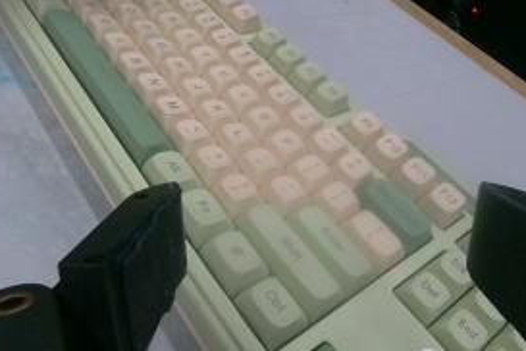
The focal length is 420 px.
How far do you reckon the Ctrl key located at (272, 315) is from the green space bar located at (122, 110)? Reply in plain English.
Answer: I get 11.4 cm.
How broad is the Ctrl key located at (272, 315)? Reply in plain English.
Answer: Best guess: 1.7 cm.
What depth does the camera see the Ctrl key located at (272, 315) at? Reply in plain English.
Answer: 14.2 cm from the camera.
